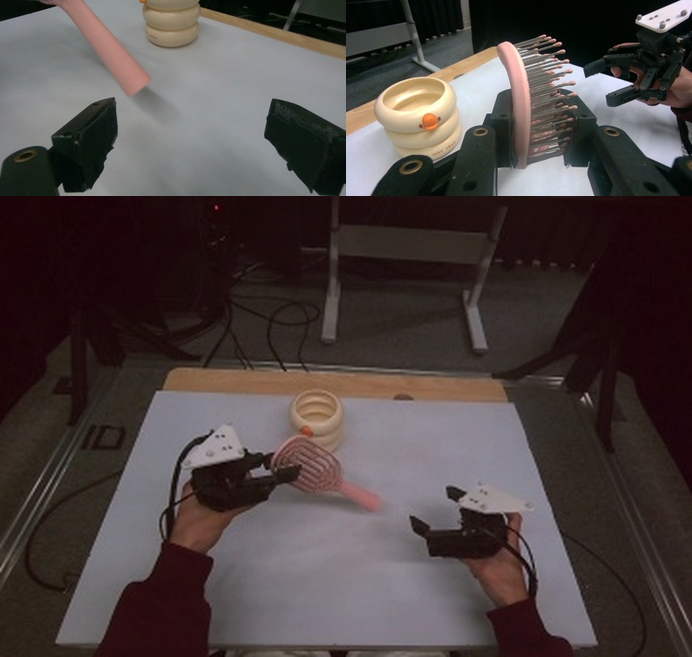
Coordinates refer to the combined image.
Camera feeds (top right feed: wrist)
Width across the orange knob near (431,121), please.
20 millimeters.
